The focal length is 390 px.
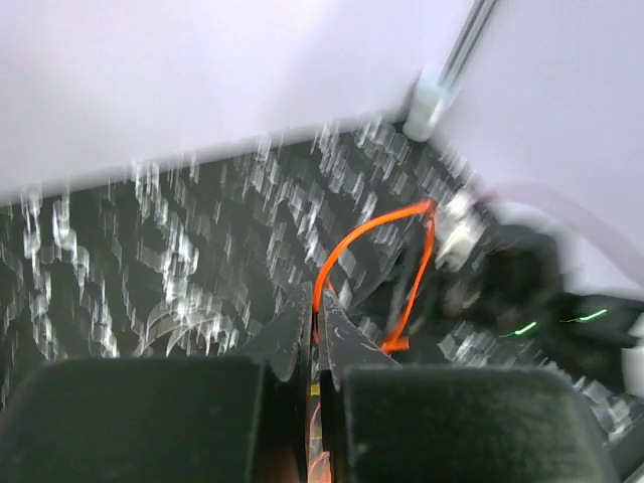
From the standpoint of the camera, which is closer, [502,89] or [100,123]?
[100,123]

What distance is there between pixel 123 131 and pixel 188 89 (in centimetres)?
11.7

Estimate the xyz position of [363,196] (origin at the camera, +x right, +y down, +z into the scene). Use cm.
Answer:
(7.5, -9.0, 73.1)

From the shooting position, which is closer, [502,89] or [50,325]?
[50,325]

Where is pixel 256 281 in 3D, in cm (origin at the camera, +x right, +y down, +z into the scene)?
(-10.1, 5.4, 59.1)

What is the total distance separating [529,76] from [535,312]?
1.695ft

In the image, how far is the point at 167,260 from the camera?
22.94 inches

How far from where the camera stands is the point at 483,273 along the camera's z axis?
39.2 cm

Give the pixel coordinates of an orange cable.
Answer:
[369,224]

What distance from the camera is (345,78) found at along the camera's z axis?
715 mm

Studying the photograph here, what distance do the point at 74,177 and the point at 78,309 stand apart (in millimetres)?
219

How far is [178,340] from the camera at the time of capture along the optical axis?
1.703 feet

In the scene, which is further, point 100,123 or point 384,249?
point 384,249

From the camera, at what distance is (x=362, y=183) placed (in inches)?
29.49

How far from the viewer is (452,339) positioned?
23.48 inches

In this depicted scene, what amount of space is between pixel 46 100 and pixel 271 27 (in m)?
0.314

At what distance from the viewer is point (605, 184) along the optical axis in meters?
0.634

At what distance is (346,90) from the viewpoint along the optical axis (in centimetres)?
73.8
